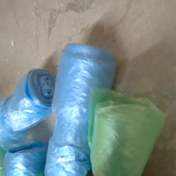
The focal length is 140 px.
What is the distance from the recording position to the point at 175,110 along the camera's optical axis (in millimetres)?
83

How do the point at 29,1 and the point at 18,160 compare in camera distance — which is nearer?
the point at 18,160

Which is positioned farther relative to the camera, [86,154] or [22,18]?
[22,18]

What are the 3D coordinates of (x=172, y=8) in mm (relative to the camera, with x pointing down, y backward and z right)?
(-47, -86, 54)

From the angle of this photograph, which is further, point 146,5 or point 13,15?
point 13,15

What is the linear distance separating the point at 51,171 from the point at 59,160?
0.46 inches

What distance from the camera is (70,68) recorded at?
0.098 metres

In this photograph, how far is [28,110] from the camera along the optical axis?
0.133 meters

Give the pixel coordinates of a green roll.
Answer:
[120, 126]

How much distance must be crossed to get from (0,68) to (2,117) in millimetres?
110

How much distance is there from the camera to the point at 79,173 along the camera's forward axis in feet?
0.315

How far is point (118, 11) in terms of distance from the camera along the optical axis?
0.366 ft

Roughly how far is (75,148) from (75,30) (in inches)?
3.87

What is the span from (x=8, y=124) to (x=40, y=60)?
7.0cm

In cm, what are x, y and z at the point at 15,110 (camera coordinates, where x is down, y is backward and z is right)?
(1.9, -13.8, -6.1)

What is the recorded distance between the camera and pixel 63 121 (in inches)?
4.04

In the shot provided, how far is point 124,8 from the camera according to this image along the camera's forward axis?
10.9 centimetres

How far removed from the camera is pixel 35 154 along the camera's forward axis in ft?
0.465
